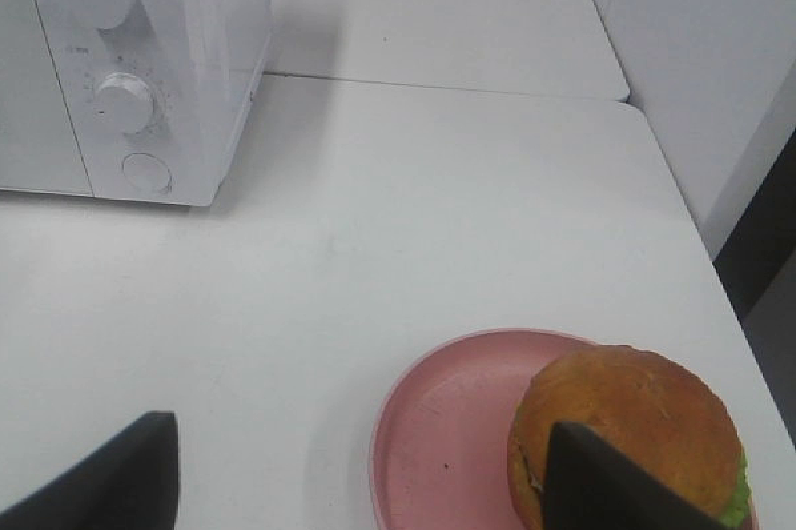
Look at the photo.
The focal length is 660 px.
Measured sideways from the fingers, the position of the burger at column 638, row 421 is 5 inches to the right.
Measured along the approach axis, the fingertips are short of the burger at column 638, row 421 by 6 inches.
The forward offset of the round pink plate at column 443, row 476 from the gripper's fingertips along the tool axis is 9 inches.
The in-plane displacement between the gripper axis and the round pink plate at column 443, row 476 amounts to 2 inches to the right and 7 inches down.
